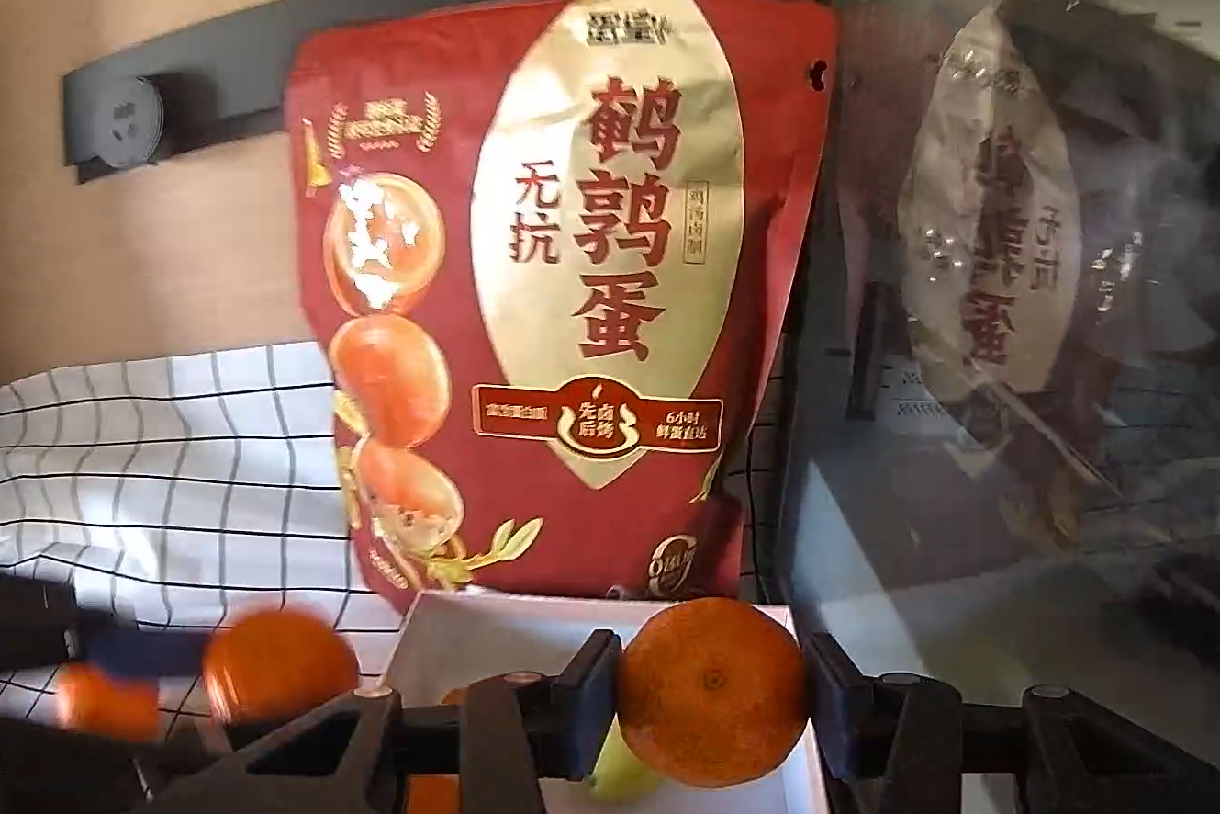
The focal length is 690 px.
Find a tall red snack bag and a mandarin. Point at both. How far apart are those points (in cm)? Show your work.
Tall red snack bag: pixel (555, 203), depth: about 26.9 cm
Mandarin: pixel (709, 680), depth: about 11.3 cm
Gap across the image: about 16.6 cm
Depth gap = 26.9 - 11.3 = 15.6 cm
Distance = sqrt(gap across the image^2 + depth gap^2) = sqrt(16.6^2 + 15.6^2) = 22.8 cm
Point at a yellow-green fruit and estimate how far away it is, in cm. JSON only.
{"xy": [617, 780], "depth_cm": 28.3}
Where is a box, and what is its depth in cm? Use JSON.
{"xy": [459, 638], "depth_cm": 34.1}
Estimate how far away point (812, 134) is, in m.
0.267
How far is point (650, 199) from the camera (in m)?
0.274
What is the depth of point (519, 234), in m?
0.277
